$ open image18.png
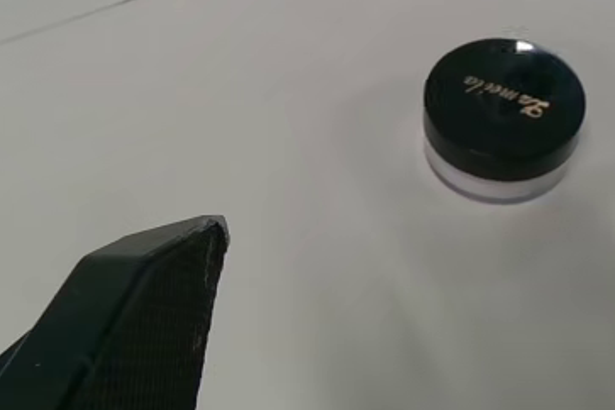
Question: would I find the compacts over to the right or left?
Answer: Right.

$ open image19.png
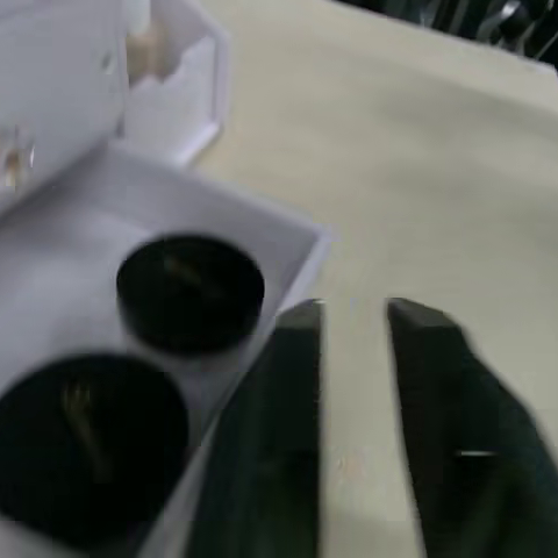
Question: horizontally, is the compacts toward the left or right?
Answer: Left.

